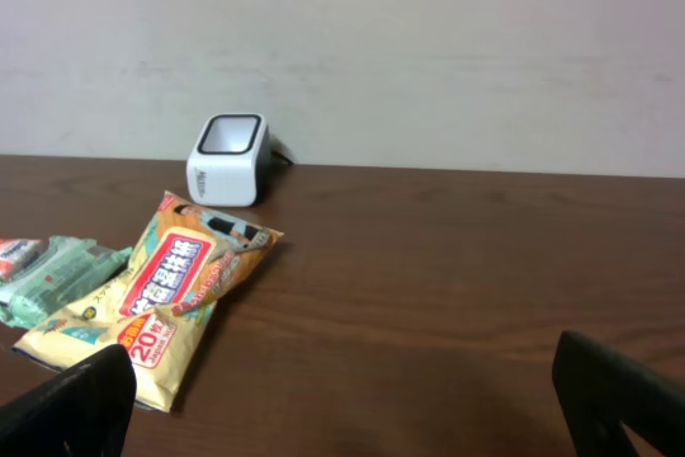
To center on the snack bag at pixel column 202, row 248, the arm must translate left.
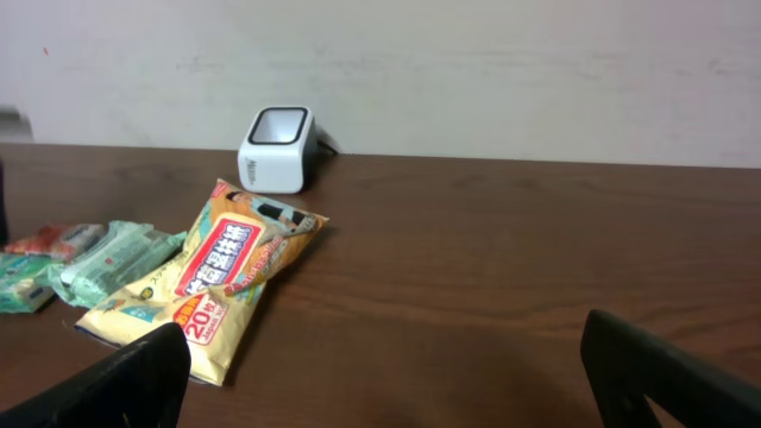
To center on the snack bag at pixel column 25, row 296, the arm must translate left.
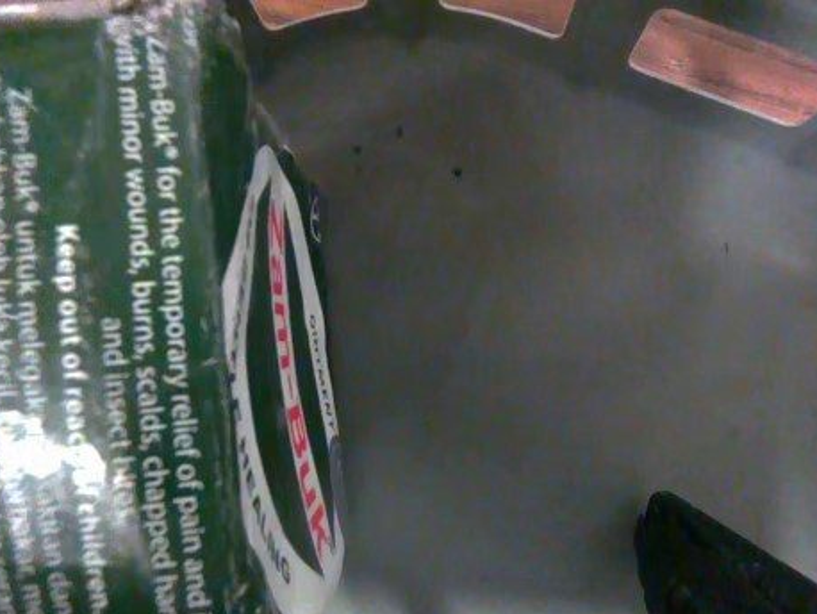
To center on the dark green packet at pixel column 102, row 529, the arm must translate left.
